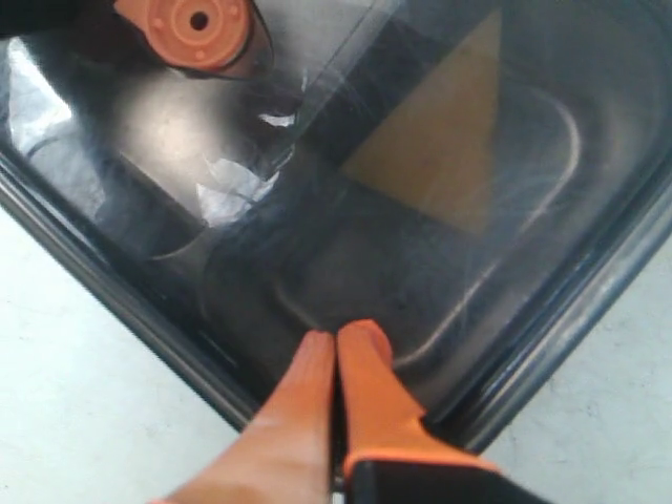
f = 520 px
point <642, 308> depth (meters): 0.171
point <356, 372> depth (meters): 0.094
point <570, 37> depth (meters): 0.178
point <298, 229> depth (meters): 0.188
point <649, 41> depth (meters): 0.175
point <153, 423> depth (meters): 0.200
